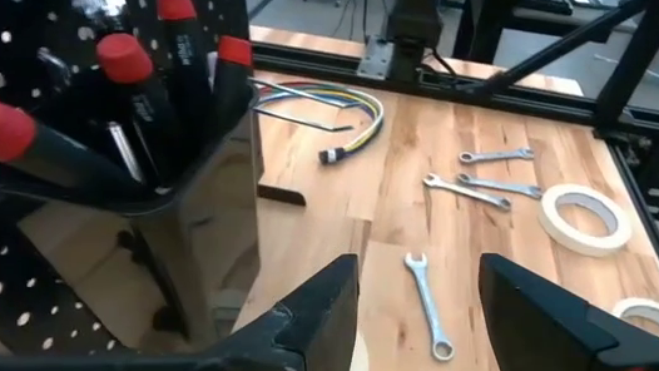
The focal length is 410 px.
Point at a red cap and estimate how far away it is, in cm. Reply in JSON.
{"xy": [8, 124], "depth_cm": 10.5}
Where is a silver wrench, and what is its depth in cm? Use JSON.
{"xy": [441, 345], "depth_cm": 38.6}
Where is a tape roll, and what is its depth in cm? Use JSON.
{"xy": [564, 194], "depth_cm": 54.6}
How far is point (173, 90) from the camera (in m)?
0.19
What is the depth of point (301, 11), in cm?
321.4
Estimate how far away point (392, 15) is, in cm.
63.4
